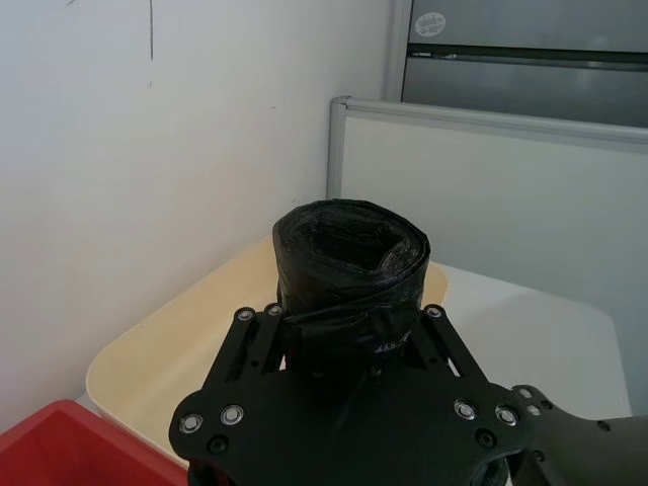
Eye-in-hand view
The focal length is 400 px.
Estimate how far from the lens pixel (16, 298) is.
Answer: 0.328 m
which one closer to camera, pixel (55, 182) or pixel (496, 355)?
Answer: pixel (55, 182)
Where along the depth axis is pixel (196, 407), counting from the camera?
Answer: 0.114 m
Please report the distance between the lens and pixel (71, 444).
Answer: 0.323 m
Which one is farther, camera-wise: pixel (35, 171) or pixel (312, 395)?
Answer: pixel (35, 171)
